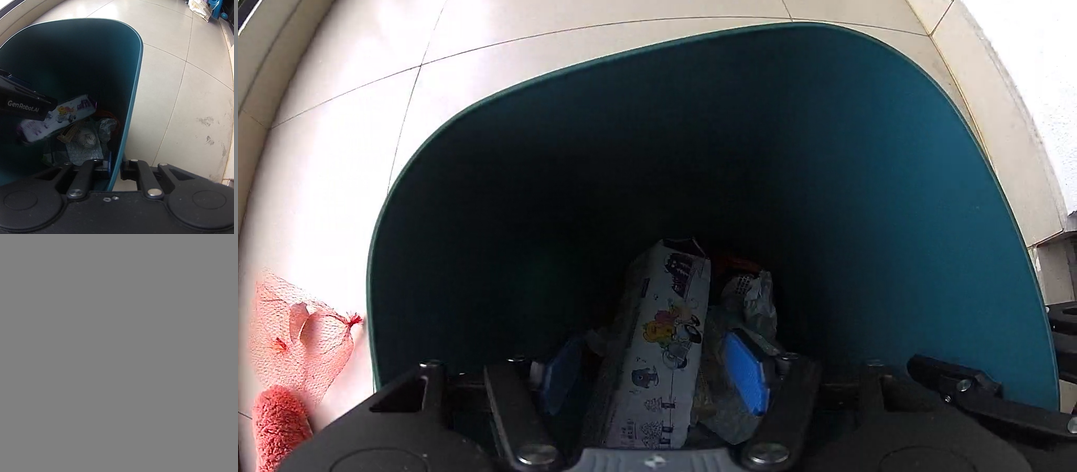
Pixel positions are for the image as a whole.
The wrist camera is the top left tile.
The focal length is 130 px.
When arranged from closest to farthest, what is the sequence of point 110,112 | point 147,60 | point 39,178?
point 39,178
point 110,112
point 147,60

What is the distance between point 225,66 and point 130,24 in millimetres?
531

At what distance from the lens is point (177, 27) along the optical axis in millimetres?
566

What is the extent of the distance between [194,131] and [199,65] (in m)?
0.31

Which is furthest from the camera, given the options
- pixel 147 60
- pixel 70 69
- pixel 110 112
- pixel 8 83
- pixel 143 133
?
pixel 147 60

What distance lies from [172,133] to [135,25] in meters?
0.55

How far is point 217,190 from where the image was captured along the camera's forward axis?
0.148 feet

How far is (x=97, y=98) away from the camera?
27.7 cm

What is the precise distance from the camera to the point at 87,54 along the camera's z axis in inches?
6.64

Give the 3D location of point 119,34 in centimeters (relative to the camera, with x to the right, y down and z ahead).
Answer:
(0.2, -8.6, 12.0)

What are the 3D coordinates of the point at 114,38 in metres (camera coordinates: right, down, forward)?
(-0.003, -0.086, 0.128)

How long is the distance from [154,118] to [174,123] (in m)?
0.06

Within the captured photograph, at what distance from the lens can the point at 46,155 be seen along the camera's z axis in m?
0.25

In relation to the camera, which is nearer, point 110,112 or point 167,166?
point 167,166

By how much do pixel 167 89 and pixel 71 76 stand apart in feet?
1.02

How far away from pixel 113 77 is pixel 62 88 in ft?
0.42

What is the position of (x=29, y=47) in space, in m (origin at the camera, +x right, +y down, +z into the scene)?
(-0.130, -0.105, 0.147)

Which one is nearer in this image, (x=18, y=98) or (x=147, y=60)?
(x=18, y=98)

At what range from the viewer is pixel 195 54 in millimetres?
491

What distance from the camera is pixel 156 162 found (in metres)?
0.34

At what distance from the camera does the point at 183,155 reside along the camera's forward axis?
342mm

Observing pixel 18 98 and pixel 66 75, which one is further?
pixel 66 75

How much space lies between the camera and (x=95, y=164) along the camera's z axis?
0.10m
